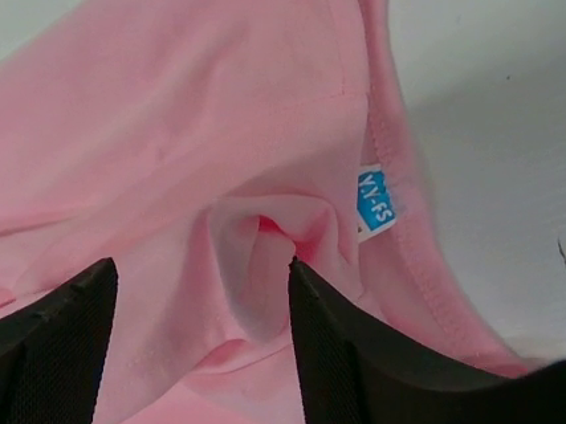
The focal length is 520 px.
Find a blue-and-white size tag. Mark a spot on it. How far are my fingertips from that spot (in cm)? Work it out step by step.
Where the fingertips would meet: at (200, 272), depth ~ 14.9 cm
Blue-and-white size tag: at (377, 199), depth ~ 19.1 cm
Forward = object depth - fingertip depth = 19.1 - 14.9 = 4.2 cm
Right of the fingertips ~ 6.3 cm
Down from the fingertips ~ -2.1 cm
Straight-line distance = sqrt(forward**2 + right**2 + down**2) = sqrt(4.2**2 + 6.3**2 + (-2.1)**2) = 7.9 cm
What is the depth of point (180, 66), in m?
0.215
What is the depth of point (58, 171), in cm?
24.5
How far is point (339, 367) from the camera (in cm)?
8.7
